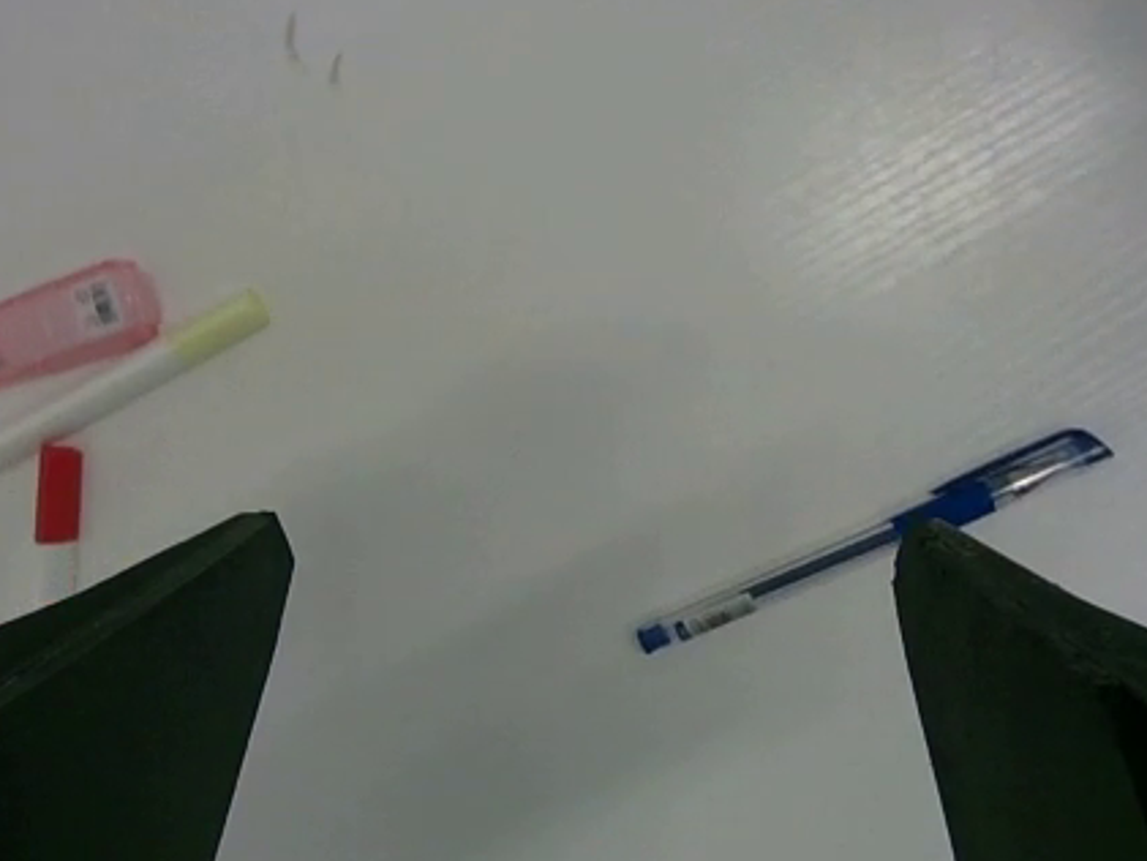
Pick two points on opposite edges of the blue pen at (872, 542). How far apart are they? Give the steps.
Real size ~ 14.7 cm
Endpoints: (644, 650), (1093, 439)
Size in the image = sqrt((1093 - 644)**2 + (650 - 439)**2) = 496 px
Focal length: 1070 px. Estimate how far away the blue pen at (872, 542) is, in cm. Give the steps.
Distance from the camera = focal length * real size / size in the image = 1070 * 14.7 / 496 = 31.7 cm
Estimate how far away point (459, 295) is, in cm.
32.6
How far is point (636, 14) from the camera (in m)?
0.313
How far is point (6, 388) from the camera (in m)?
0.341
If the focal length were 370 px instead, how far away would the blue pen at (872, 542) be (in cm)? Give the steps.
Distance from the camera = focal length * real size / size in the image = 370 * 14.7 / 496 = 11.0 cm
